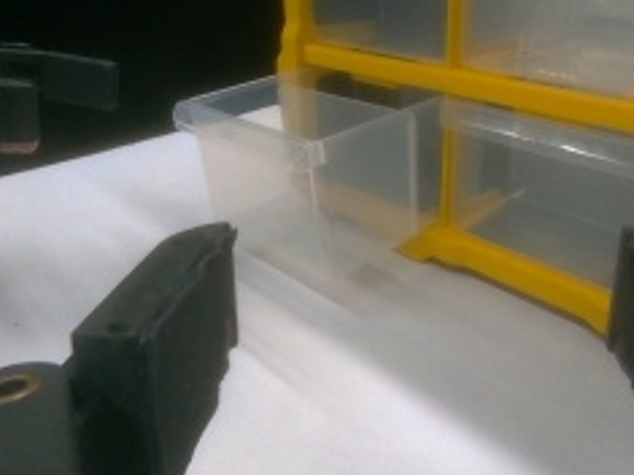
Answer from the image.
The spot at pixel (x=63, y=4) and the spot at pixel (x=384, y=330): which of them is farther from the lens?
the spot at pixel (x=63, y=4)
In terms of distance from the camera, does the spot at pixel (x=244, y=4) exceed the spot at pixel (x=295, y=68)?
yes
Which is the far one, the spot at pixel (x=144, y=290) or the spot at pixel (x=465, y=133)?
the spot at pixel (x=465, y=133)
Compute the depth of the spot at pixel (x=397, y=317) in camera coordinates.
321mm
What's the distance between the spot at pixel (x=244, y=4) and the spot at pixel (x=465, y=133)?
424mm
